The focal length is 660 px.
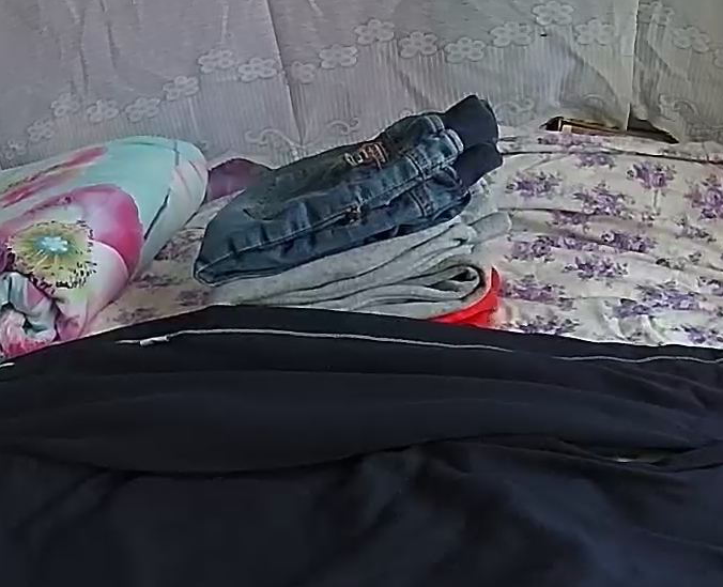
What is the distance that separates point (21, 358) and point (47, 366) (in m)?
0.040

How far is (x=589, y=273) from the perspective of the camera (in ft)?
2.221

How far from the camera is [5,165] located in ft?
3.064

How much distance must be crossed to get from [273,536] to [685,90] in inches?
31.24

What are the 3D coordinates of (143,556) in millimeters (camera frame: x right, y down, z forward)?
(-124, 137, 330)

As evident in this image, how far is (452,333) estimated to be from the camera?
51.4 centimetres

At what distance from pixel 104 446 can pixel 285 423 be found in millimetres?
123

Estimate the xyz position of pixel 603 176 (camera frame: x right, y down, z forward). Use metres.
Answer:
(0.293, -0.159, 0.785)

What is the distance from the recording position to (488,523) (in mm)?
319

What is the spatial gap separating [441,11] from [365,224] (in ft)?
1.484

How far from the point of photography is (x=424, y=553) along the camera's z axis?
1.017 feet

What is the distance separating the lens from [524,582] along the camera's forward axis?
271mm

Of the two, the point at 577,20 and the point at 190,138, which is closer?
the point at 577,20

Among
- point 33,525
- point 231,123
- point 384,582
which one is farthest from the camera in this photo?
point 231,123

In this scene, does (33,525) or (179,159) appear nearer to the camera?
(33,525)

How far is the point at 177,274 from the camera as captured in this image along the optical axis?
75.7 cm

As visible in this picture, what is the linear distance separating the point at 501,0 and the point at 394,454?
0.654 metres

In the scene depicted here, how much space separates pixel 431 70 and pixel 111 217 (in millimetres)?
444

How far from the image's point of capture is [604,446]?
38.0 cm

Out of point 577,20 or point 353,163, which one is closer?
point 353,163

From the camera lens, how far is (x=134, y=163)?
2.625 feet

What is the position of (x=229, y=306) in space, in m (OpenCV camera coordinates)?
(-0.104, 0.007, 0.517)

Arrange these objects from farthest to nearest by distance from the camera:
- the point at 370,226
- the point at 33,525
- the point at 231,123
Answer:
1. the point at 231,123
2. the point at 370,226
3. the point at 33,525
